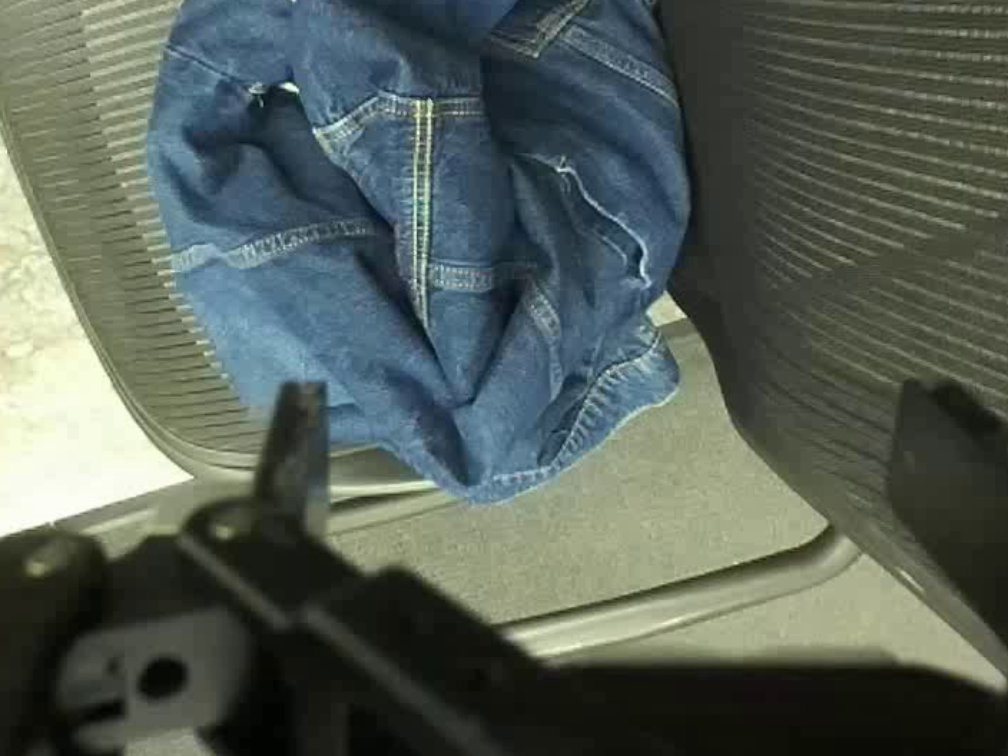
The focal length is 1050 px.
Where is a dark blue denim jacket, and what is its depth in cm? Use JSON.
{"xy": [415, 148], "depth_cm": 57.4}
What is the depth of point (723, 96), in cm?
61.3
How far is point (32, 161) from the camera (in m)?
0.789
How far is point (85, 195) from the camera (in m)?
0.794
